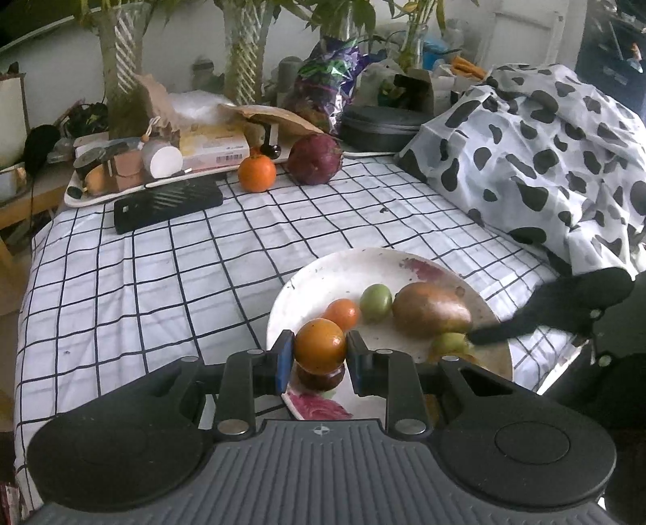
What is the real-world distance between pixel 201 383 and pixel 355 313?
0.16 m

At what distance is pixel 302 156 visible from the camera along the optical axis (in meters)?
0.39

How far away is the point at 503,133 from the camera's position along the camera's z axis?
0.47 meters

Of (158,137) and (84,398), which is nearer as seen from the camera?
(84,398)

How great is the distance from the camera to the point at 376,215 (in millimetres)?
389

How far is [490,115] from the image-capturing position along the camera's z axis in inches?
18.62

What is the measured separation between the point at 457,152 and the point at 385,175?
0.441 feet

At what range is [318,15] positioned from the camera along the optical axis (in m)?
0.50

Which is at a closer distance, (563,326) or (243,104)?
(563,326)

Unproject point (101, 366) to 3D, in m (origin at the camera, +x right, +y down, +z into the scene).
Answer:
(-0.178, 0.079, 0.186)

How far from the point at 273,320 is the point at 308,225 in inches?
6.55

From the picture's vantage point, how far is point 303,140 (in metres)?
0.39

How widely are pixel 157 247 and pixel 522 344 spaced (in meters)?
0.41

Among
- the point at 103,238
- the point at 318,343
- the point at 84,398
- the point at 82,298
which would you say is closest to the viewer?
the point at 318,343

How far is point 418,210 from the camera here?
415mm

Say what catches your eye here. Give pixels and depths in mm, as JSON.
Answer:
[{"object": "floral plate", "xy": [335, 275], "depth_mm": 272}, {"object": "checked tabletop", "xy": [162, 275], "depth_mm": 268}, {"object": "brown-green mango", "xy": [430, 309], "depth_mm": 226}, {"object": "green fruit", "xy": [376, 302], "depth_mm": 243}, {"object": "dark red fruit", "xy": [315, 158], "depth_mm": 385}, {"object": "small orange fruit", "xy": [342, 314], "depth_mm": 232}]

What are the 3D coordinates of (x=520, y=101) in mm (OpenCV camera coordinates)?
(467, -391, 504)

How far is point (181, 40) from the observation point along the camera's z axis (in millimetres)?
686
